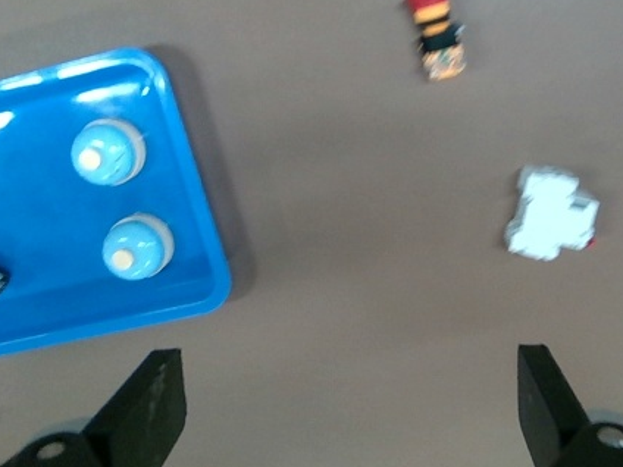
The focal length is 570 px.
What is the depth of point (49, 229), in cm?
57.6
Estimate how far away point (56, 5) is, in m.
0.531
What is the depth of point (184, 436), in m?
0.623
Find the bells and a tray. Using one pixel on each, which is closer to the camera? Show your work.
Bells: pixel (107, 151), depth ≈ 51.9 cm
Tray: pixel (33, 222), depth ≈ 57.5 cm
Compare the depths: 51.9 < 57.5
Answer: bells
